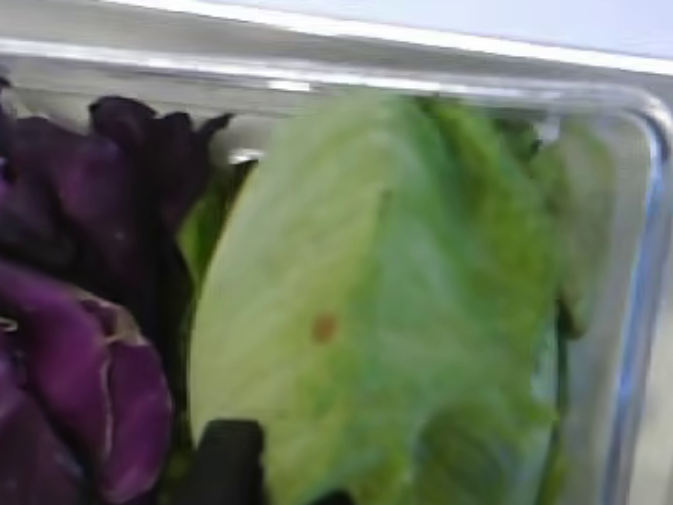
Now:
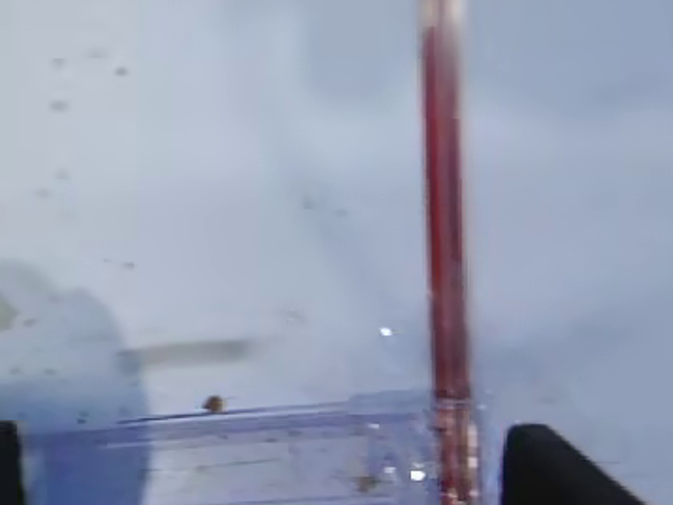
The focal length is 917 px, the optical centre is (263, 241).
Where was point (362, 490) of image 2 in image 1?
out of view
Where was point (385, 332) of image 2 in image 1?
out of view
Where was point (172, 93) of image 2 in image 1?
out of view
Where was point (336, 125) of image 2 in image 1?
out of view
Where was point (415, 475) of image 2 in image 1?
out of view
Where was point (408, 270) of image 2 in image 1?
out of view
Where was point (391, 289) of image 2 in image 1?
out of view
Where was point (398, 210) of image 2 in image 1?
out of view
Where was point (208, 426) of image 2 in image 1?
out of view
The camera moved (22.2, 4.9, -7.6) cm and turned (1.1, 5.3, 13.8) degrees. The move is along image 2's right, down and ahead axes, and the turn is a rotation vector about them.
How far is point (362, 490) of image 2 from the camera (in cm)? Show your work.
In image 1: out of view, so can't triangulate
Depth by eye ≈ 27.1 cm
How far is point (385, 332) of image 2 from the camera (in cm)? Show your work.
In image 1: out of view, so can't triangulate
Depth by eye ≈ 26.5 cm
